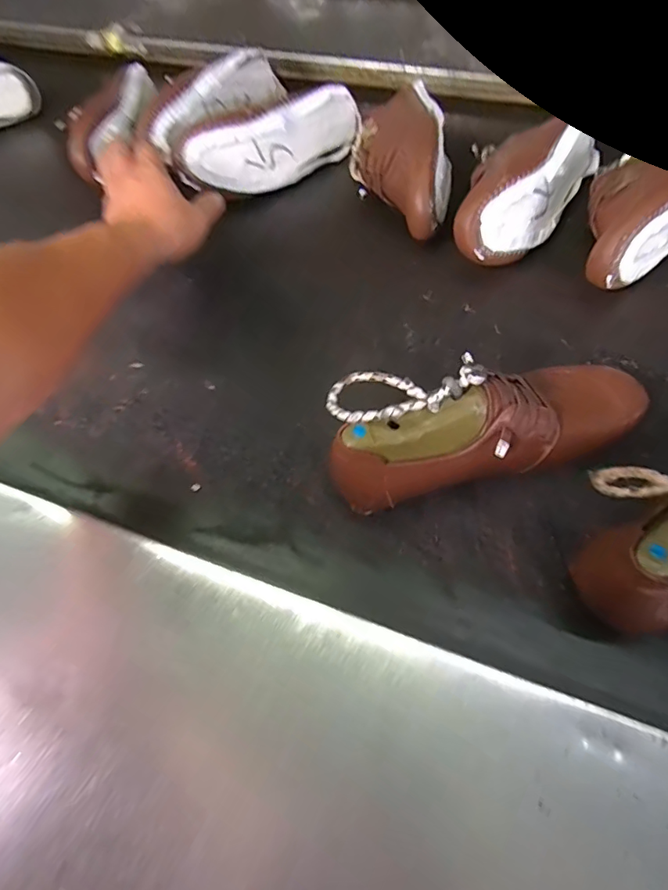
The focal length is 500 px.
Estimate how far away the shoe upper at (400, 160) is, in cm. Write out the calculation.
Edge pixels: (418, 80), (418, 241)
True span across the view ≈ 17.8 cm
Apparent span = 241 − 80 = 161 px
Depth = focal length × true span / apparent span = 500 × 17.8 / 161 = 55.3 cm
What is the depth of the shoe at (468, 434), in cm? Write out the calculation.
Edge pixels: (328, 470), (646, 391)
True span across the view ≈ 23.4 cm
Apparent span = √((646 − 328)² + (470 − 391)²) = 328 px
Depth = focal length × true span / apparent span = 500 × 23.4 / 328 = 35.7 cm
